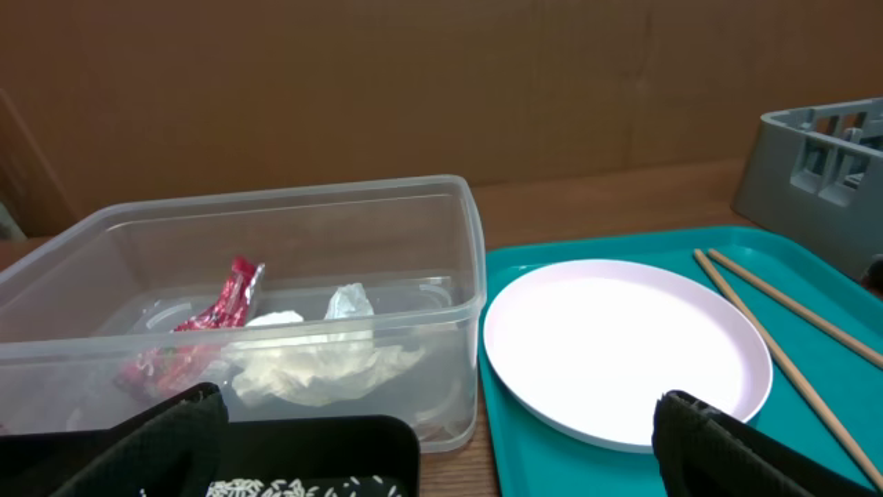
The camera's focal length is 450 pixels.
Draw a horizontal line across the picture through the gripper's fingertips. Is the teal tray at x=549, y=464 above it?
No.

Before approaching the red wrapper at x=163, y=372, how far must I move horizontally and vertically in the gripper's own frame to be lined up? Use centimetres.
15 cm to the left, 9 cm down.

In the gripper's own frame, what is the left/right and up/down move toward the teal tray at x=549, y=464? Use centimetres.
6 cm to the right, 15 cm down.

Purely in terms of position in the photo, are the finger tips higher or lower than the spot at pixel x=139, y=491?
Higher.

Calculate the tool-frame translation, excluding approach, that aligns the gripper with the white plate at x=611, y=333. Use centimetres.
13 cm to the right, 13 cm down.

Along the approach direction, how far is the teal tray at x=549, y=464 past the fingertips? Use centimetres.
About 11 cm.

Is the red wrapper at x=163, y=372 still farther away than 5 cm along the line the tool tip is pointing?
Yes.

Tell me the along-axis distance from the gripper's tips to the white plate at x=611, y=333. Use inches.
About 8 in.

